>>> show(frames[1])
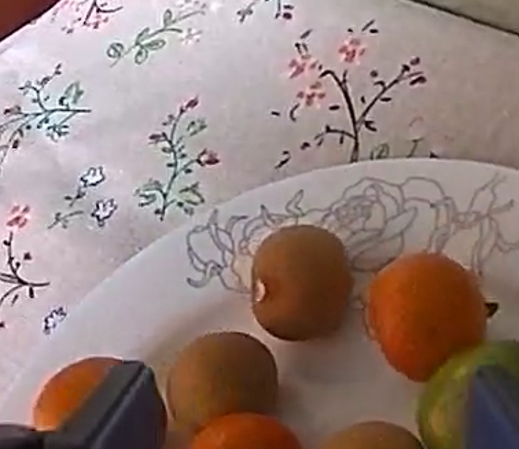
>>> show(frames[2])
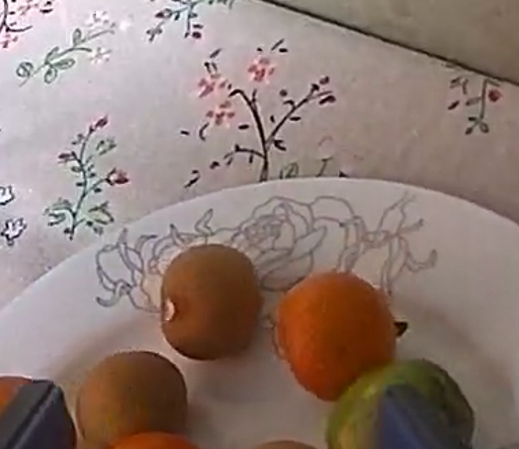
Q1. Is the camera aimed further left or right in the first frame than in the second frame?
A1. left

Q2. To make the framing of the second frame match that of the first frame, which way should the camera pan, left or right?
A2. left

